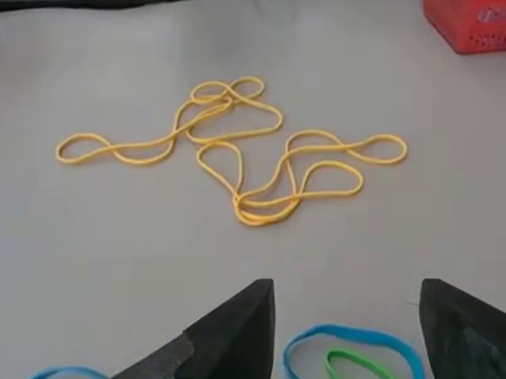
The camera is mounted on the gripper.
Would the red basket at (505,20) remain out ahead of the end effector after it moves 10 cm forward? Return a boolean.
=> true
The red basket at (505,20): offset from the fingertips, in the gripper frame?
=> right: 16 cm / up: 9 cm / forward: 31 cm
